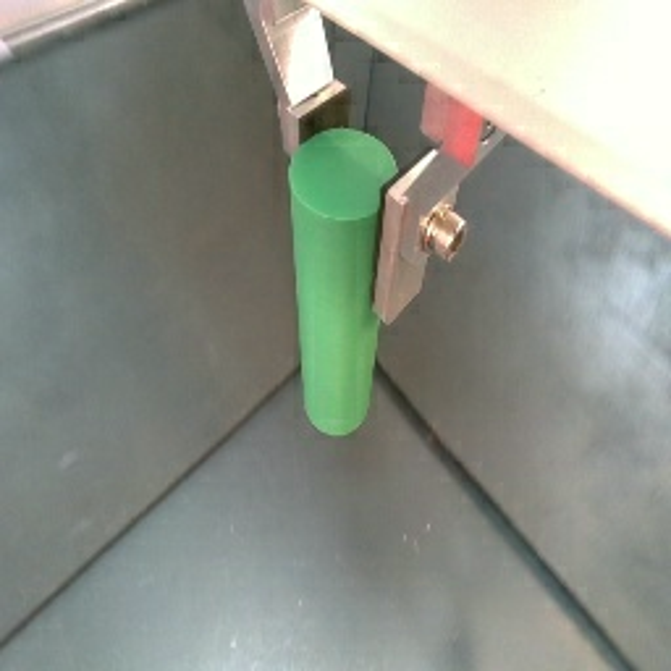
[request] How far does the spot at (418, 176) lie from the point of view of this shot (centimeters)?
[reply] 11.3
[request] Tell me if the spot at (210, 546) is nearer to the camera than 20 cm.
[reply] No
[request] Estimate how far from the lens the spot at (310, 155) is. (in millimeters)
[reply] 129
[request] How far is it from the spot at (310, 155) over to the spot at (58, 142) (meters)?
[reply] 0.188
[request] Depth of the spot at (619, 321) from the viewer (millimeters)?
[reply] 249
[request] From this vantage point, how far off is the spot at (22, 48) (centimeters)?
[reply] 22.6
